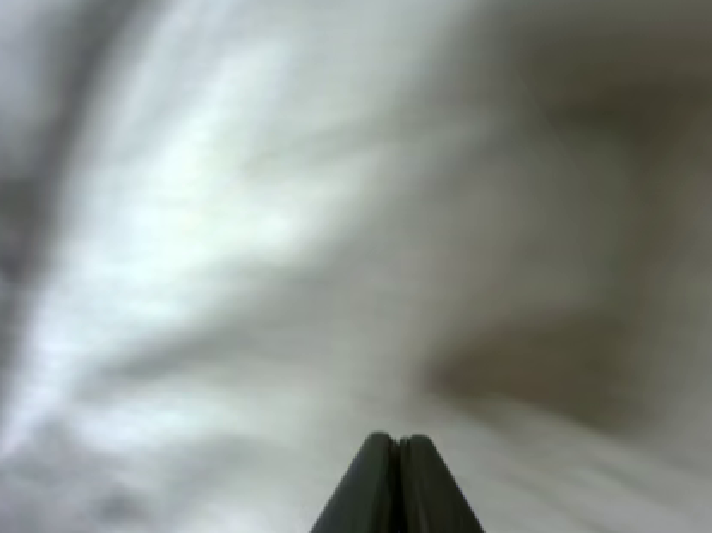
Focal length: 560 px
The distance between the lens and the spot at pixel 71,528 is 194 millimeters.
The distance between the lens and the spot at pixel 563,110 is 109 millimeters.
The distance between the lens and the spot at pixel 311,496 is 148 millimeters.
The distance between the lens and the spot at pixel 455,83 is 117 millimeters.
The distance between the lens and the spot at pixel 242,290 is 148 millimeters.
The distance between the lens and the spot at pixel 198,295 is 154 millimeters.
